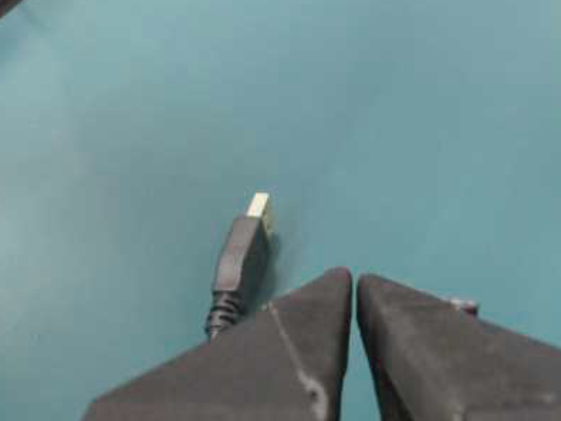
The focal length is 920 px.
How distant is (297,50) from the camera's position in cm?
34.1

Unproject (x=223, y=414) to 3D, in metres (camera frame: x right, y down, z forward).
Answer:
(-0.005, 0.019, 0.086)

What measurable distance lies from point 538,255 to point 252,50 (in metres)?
0.125

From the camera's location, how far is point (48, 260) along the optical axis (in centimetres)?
26.1

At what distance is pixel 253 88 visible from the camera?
32.3 cm

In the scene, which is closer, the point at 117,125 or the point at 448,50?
the point at 117,125

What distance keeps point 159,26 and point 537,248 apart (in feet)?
0.503

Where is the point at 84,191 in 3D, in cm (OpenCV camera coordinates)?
(-5.9, -0.6, 28.0)

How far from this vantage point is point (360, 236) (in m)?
0.289

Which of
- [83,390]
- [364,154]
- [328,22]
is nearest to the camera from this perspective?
[83,390]

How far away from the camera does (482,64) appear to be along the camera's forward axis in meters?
0.358

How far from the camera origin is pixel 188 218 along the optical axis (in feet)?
0.922

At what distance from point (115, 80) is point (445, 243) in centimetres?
12.2

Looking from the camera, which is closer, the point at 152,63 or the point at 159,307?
the point at 159,307

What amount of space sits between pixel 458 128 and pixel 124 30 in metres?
0.123

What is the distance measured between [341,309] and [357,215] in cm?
17.2

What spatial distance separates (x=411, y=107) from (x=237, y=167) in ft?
0.242

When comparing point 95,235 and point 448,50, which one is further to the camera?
point 448,50

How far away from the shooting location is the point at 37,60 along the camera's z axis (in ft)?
1.025

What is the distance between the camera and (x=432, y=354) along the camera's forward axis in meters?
0.106

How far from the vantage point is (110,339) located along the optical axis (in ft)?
0.815

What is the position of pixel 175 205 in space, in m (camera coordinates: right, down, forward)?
(-0.032, -0.001, 0.283)

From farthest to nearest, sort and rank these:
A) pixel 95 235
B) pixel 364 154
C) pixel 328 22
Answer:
pixel 328 22, pixel 364 154, pixel 95 235
